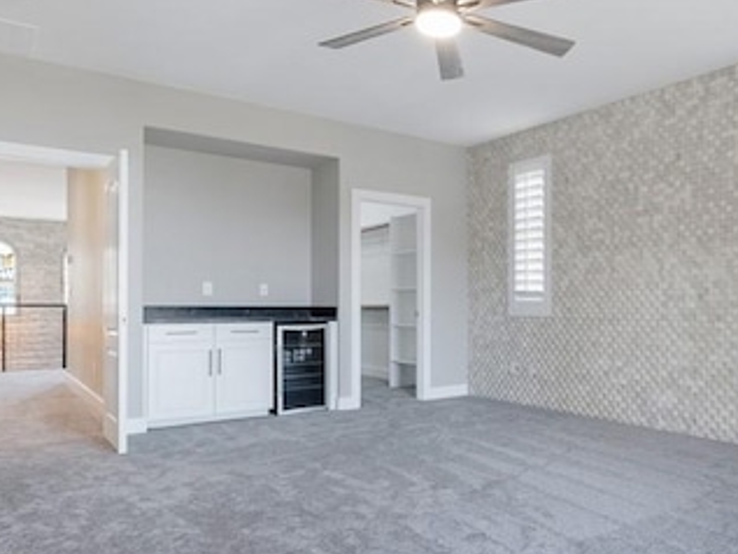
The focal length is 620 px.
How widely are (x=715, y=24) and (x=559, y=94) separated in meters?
1.58

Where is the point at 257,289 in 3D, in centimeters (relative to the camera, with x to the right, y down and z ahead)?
(-103, 15, 664)

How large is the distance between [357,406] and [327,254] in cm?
155

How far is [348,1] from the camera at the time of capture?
3.72 meters

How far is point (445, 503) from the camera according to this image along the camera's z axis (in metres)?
3.02

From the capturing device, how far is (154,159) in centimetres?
628

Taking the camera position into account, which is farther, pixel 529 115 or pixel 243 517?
pixel 529 115

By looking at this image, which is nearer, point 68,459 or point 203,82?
point 68,459

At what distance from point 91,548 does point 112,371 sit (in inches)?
87.9

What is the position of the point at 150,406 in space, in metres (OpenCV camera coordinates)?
(-1.66, 1.05, 5.43)

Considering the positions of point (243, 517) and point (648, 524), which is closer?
point (648, 524)

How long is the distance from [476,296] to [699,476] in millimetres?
3693

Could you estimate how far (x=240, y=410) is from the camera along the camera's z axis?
19.1 feet

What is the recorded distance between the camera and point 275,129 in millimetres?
5933

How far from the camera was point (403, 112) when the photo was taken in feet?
19.0

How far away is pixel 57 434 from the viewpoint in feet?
17.7

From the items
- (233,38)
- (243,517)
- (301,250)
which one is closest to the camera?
(243,517)

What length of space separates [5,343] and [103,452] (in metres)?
9.07

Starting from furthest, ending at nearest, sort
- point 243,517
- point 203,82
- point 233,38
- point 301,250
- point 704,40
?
point 301,250 → point 203,82 → point 233,38 → point 704,40 → point 243,517

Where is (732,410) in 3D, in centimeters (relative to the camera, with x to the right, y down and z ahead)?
(263, 97, 395)

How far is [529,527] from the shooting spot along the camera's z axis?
2623 millimetres

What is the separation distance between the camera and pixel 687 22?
3535 millimetres

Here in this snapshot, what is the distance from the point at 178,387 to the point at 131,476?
5.28 ft
